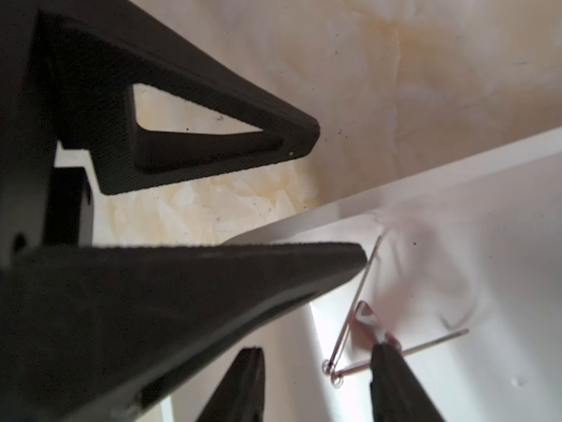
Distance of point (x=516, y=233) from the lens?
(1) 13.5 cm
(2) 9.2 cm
1
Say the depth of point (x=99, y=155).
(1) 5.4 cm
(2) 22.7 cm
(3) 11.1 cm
3
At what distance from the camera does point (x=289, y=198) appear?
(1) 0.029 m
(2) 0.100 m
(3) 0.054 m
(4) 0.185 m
4
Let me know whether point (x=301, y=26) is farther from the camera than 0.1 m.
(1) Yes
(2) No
1
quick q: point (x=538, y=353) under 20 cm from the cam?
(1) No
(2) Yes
2
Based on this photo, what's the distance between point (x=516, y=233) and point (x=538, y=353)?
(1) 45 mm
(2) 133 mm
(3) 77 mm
1
